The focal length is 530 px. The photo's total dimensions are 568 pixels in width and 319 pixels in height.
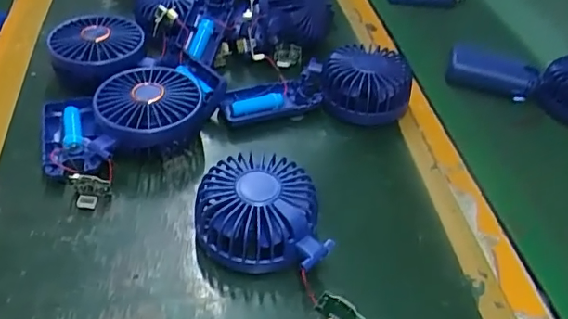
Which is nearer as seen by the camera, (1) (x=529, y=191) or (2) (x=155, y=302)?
(2) (x=155, y=302)

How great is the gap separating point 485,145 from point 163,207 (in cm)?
38.9

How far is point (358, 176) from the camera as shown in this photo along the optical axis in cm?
45.4

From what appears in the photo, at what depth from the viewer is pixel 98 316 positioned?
0.332 m

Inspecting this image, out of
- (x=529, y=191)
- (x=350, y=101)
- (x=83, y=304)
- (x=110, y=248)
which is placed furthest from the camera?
(x=529, y=191)

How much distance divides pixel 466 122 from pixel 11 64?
1.608 feet

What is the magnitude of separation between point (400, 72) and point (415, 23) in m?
0.756

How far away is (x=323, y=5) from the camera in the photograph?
22.61 inches

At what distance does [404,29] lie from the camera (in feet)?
4.027

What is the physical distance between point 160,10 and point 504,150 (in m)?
0.408

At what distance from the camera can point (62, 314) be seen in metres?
0.329

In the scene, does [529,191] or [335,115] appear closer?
[335,115]

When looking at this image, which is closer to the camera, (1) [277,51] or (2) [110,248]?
(2) [110,248]

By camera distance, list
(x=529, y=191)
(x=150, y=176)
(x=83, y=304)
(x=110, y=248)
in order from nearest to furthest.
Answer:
(x=83, y=304) → (x=110, y=248) → (x=150, y=176) → (x=529, y=191)

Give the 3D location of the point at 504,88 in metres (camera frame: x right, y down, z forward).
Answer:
(0.235, -0.076, 0.565)

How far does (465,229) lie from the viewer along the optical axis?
406 millimetres

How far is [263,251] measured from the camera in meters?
0.355

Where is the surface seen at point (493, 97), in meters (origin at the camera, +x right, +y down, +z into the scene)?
(0.229, -0.068, 0.579)

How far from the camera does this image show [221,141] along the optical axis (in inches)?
19.06

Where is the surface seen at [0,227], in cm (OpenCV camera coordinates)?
(-19.8, 4.8, 37.0)

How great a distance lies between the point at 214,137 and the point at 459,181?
218mm

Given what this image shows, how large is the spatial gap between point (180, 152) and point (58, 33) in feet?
0.577

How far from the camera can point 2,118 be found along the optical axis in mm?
470
